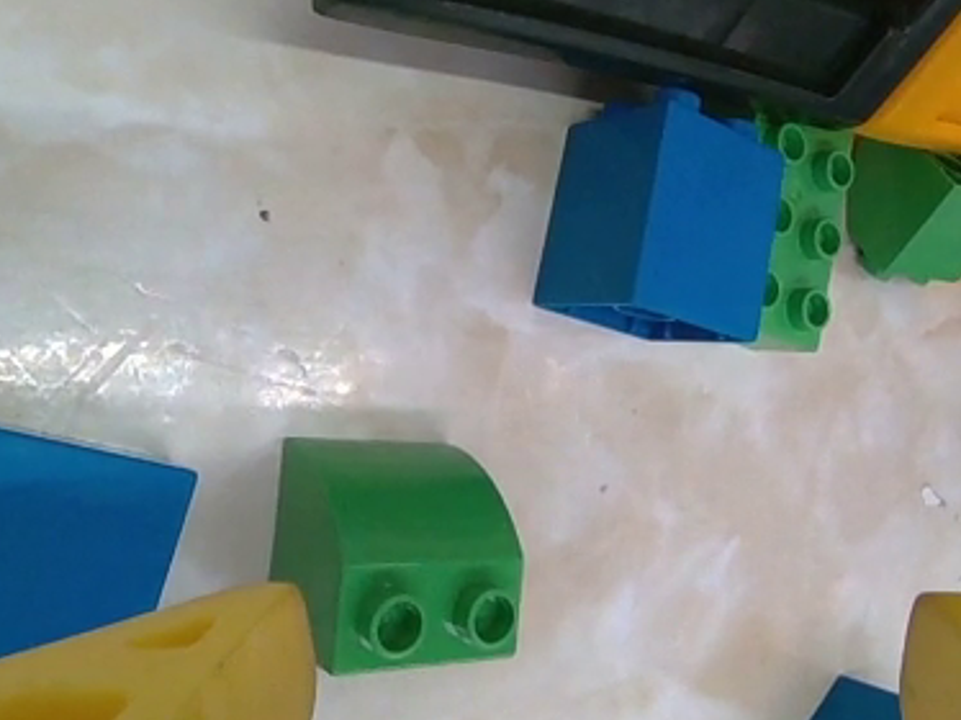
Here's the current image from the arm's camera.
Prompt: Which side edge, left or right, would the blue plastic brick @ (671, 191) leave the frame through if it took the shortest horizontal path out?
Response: right

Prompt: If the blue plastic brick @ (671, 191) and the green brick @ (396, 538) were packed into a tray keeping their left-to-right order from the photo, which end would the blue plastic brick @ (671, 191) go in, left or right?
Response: right

